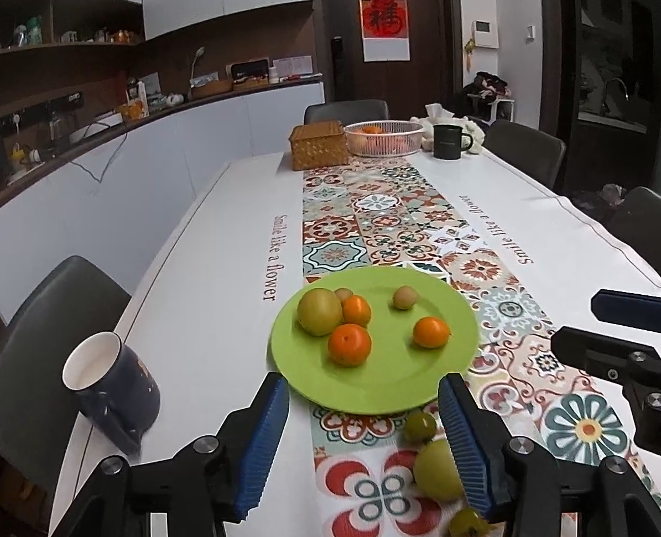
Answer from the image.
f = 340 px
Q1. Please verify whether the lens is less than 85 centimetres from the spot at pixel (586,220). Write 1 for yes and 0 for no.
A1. 1

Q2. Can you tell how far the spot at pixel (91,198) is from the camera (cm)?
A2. The depth is 96.4 centimetres.

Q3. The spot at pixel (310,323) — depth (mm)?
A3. 343 millimetres or so.

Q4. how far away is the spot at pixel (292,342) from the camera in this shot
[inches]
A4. Estimated at 13.7 inches.

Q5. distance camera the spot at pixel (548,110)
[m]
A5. Looks like 1.498 metres.

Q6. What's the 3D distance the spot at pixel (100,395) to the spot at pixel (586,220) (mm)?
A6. Straight line: 802 millimetres.

